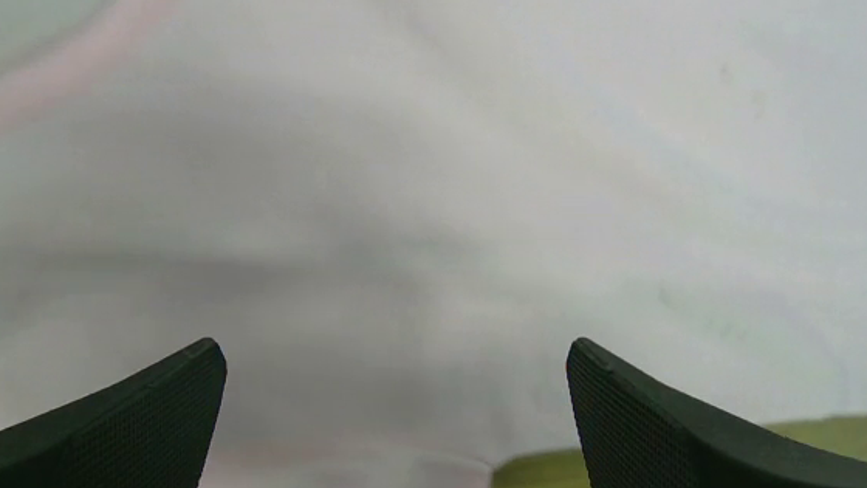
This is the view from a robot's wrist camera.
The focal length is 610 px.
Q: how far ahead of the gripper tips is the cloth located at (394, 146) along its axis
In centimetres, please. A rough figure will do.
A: 10 centimetres.
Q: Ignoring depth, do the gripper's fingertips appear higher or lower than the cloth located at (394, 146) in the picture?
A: Lower.
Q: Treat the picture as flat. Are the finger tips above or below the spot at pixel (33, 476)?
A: Above.
